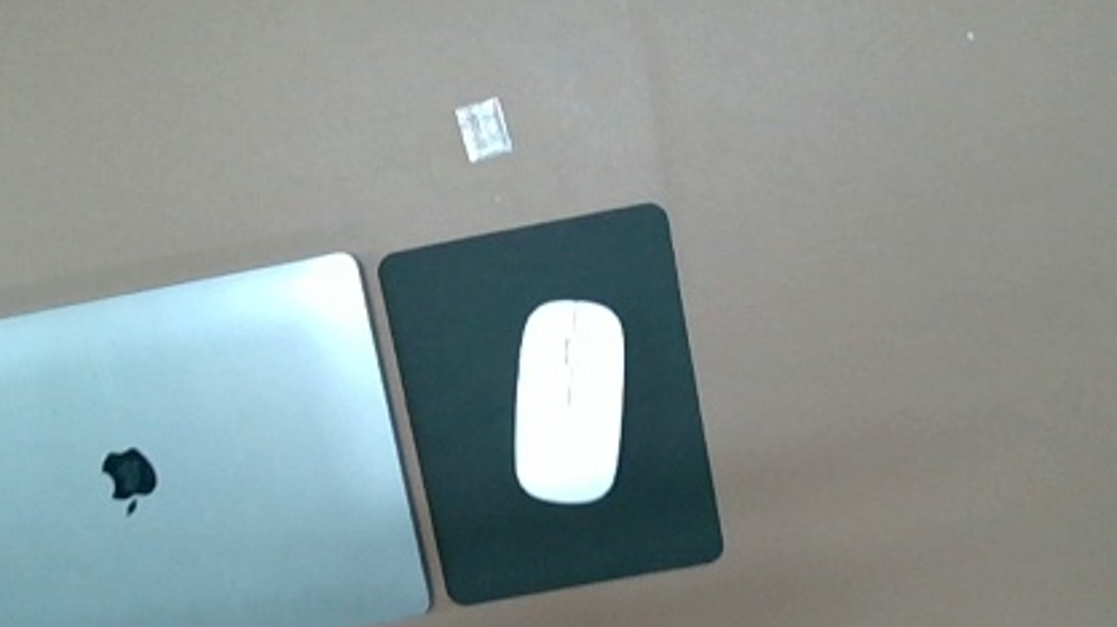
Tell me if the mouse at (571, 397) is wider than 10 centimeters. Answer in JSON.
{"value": false}

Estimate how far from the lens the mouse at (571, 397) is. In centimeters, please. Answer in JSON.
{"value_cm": 58.4}

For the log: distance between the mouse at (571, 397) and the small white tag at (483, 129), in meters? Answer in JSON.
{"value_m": 0.154}

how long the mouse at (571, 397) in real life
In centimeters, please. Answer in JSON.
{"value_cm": 11.5}

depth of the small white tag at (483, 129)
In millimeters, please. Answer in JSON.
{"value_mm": 563}

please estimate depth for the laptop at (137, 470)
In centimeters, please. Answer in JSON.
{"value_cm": 59.5}

